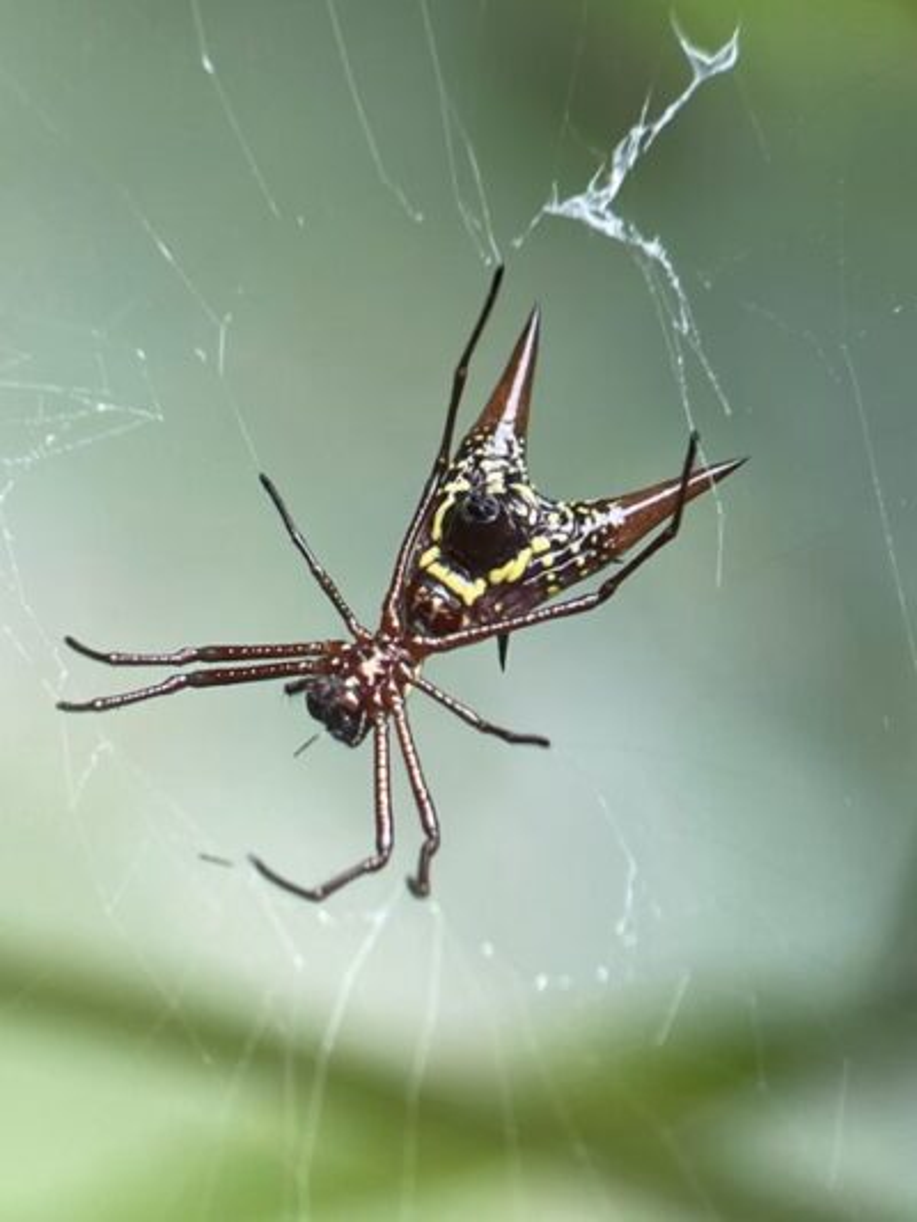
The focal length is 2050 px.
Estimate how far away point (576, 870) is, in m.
0.070
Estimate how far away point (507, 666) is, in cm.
7.0
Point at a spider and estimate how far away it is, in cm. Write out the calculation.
Location: (439, 597)
Endpoints: (251, 858), (695, 432)
Apparent size = √((695 − 251)² + (858 − 432)²) = 615 px
Physical size ≈ 1.8 cm
Distance = focal length × physical size ÷ apparent size = 2050 × 1.8 ÷ 615 = 6.0 cm
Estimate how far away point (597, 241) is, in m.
0.072
